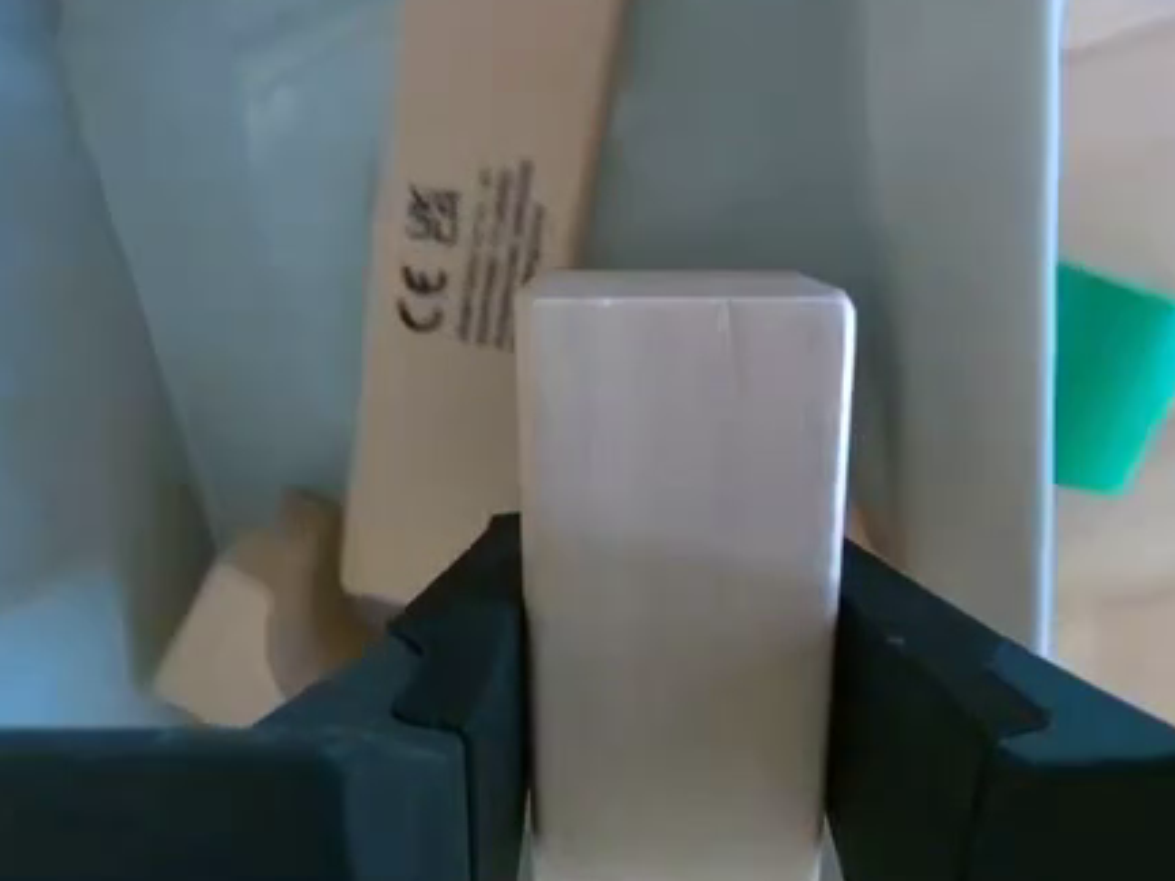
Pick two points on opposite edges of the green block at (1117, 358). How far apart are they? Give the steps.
Physical size: about 3.0 cm
Endpoints: (1078, 485), (1139, 288)
Apparent size = sqrt((1139 - 1078)^2 + (485 - 288)^2) = 206 px
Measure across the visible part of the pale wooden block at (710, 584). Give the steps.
Physical size: about 2.7 cm
Endpoints: (526, 584), (836, 584)
Apparent size = 836 - 526 = 310 px
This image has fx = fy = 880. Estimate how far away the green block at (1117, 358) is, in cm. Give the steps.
Depth = focal length * physical size / apparent size = 880 * 3.0 / 206 = 12.8 cm
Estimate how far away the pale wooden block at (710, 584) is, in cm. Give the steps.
Depth = focal length * physical size / apparent size = 880 * 2.7 / 310 = 7.7 cm
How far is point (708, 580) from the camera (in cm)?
7.6
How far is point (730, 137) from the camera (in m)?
0.13
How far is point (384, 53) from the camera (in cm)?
13.1
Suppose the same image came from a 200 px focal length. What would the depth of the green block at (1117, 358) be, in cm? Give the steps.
Depth = focal length * physical size / apparent size = 200 * 3.0 / 206 = 2.9 cm
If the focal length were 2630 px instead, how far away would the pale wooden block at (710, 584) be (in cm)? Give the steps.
Depth = focal length * physical size / apparent size = 2630 * 2.7 / 310 = 22.9 cm
